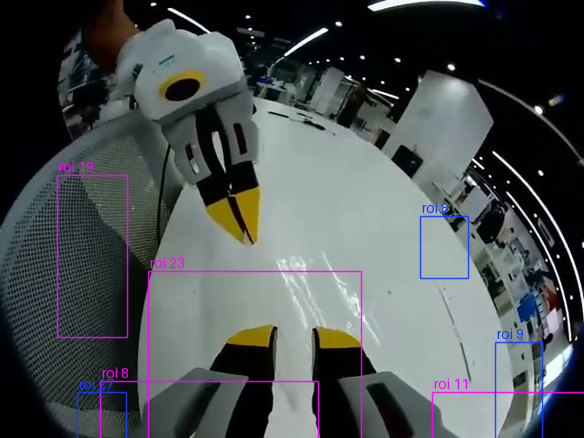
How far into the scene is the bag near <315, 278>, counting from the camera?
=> About 266 mm.
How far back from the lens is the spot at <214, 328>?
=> Close to 172 mm.
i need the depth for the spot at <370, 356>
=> It's roughly 204 mm from the lens.
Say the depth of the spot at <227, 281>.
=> About 215 mm.
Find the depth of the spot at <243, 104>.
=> Estimated at 126 mm.
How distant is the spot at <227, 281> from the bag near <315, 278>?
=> It comes to 121 mm.
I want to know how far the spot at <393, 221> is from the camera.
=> Around 506 mm.
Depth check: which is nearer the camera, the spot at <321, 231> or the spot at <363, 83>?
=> The spot at <321, 231> is the nearer one.
